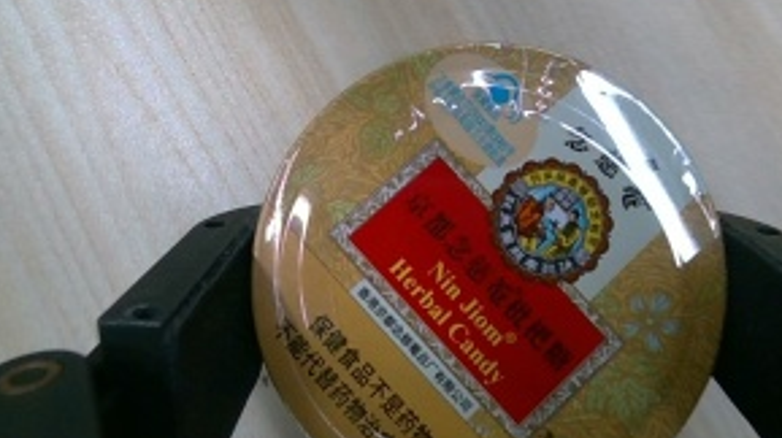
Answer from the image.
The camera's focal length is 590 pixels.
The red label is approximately 15 millimetres in width.
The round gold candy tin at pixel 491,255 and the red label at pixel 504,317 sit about 10 millimetres from each other.
